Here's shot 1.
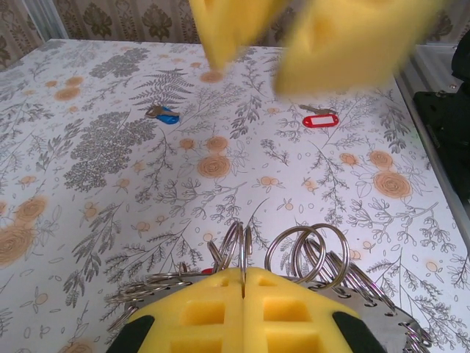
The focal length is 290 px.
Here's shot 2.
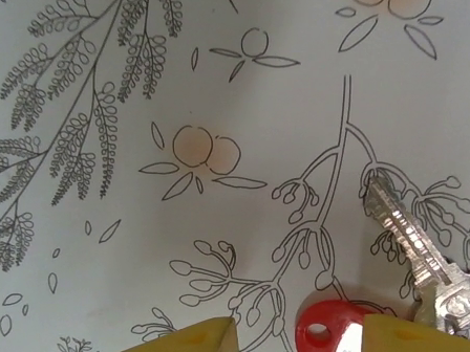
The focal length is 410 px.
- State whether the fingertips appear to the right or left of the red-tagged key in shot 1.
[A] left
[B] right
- A
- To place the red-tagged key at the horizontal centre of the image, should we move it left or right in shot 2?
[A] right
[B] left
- B
